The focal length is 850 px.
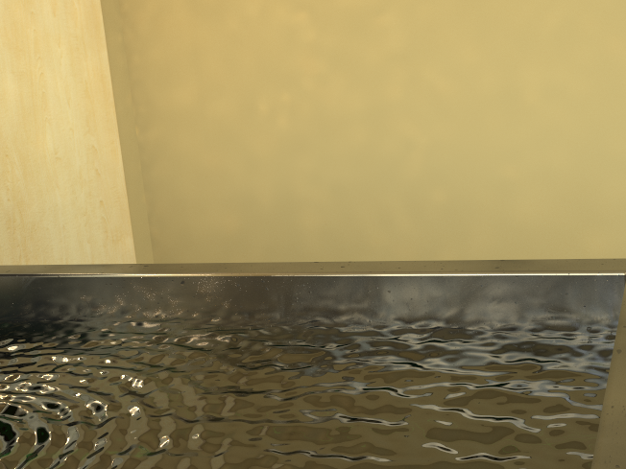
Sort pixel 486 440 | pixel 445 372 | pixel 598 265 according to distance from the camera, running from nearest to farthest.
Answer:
pixel 486 440 < pixel 445 372 < pixel 598 265

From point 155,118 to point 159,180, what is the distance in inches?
13.6

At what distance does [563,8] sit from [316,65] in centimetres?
119

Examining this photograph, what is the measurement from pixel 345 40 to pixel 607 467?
11.4 ft

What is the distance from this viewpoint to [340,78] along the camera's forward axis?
4.14 m

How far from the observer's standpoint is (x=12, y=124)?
3.77m

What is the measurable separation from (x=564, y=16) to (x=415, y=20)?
0.67 m

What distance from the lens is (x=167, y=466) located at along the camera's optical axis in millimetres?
1196

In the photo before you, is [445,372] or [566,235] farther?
[566,235]

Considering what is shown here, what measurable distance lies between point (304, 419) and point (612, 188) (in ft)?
9.35

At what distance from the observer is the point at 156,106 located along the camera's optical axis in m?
4.58

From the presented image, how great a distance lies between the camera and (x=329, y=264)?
5.92 feet

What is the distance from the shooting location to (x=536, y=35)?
375cm

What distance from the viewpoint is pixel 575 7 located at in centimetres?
366

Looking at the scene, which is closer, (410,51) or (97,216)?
(410,51)

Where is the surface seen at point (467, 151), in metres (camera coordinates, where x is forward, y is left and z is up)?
(3.99, -0.72, 0.39)

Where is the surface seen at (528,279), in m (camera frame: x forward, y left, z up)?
(1.58, -0.40, -0.08)

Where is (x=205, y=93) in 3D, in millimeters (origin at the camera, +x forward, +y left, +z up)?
(4446, 565, 744)

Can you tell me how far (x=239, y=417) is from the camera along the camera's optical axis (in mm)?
1347

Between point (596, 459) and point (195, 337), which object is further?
point (195, 337)

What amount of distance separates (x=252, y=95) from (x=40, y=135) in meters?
1.07

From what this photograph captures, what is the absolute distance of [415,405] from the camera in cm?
132

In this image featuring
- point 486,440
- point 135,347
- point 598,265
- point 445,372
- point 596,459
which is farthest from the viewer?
point 135,347
